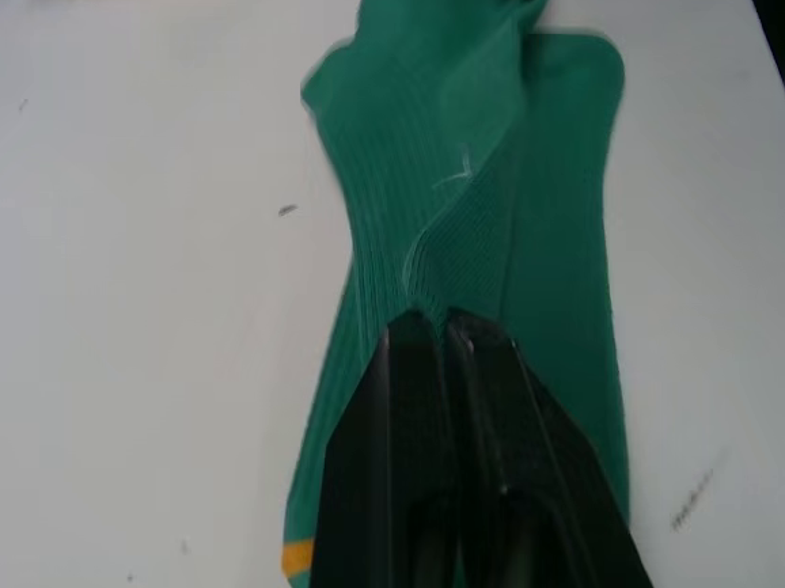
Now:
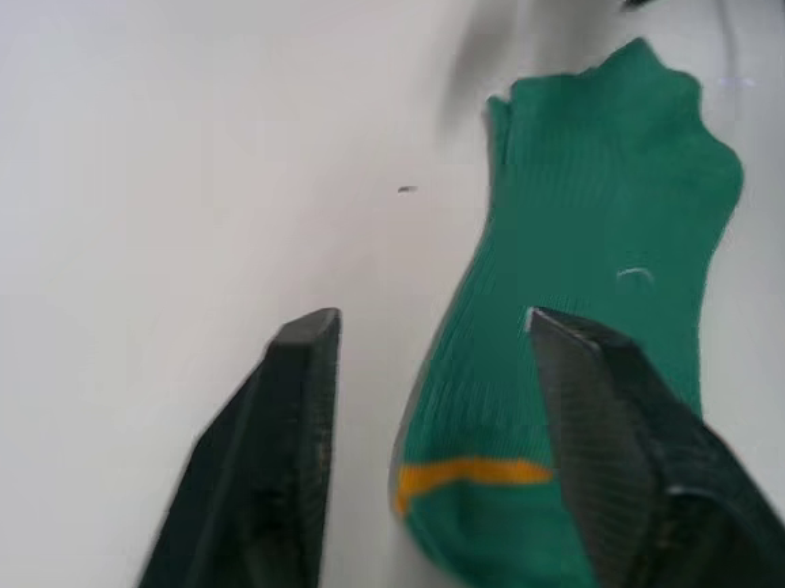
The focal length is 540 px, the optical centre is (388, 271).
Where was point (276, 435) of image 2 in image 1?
on the gripper
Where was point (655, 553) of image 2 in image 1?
on the gripper
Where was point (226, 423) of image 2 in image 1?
on the gripper
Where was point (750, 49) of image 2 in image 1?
out of view
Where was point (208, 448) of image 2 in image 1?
on the gripper
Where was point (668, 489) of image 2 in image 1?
on the gripper
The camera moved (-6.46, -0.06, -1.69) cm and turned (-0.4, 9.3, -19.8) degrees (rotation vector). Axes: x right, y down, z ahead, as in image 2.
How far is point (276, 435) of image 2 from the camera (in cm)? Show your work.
Same point in image 1: it moves with the camera, so can't triangulate
Estimated depth ≈ 6.3 cm
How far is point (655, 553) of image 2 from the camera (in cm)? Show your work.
Same point in image 1: it moves with the camera, so can't triangulate
Estimated depth ≈ 6.0 cm
